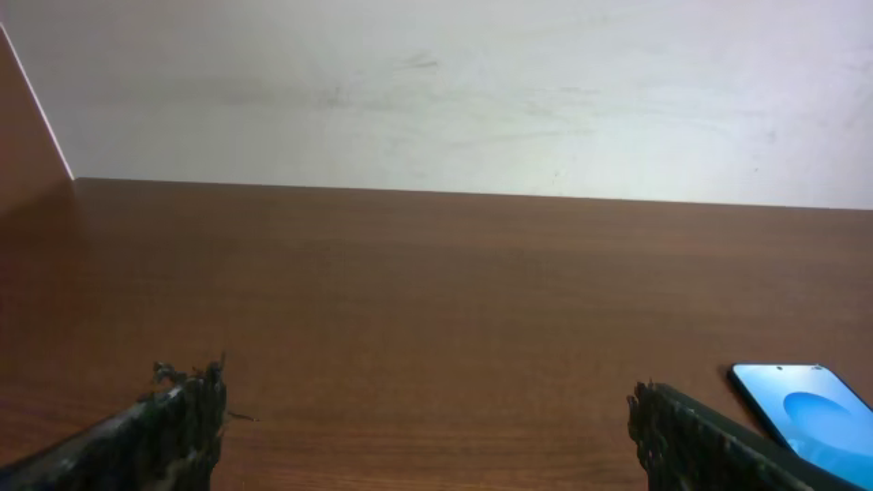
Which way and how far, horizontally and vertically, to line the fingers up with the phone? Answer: right 0.254 m / down 0.161 m
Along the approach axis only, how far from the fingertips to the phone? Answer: 0.146 m
